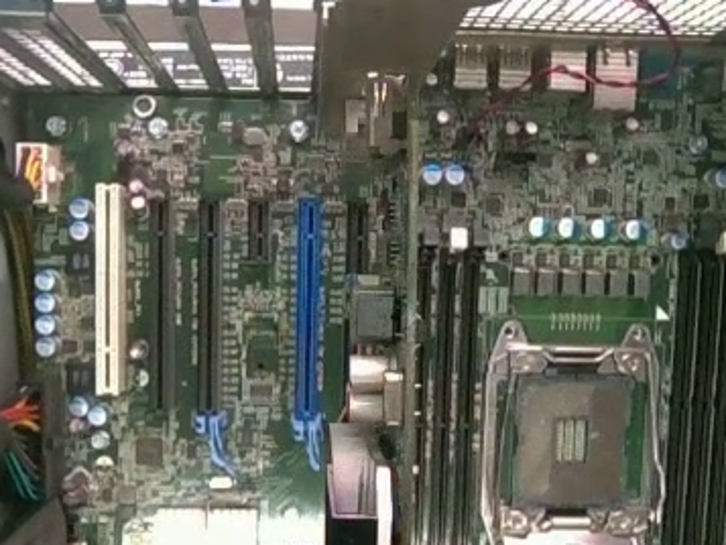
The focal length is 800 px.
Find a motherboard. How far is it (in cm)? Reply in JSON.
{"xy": [228, 295], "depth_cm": 33.8}
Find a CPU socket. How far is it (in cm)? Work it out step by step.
Position in the image: (572, 468)
Opposite edges: (480, 438), (655, 438)
Size in pixels = 655 - 480 = 175 px
True size ≈ 7.7 cm
Distance from the camera = focal length · true size / size in pixels = 800 · 7.7 / 175 = 35.2 cm
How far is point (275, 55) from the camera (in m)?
0.273
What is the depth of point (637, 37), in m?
0.296
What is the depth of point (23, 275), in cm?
32.7
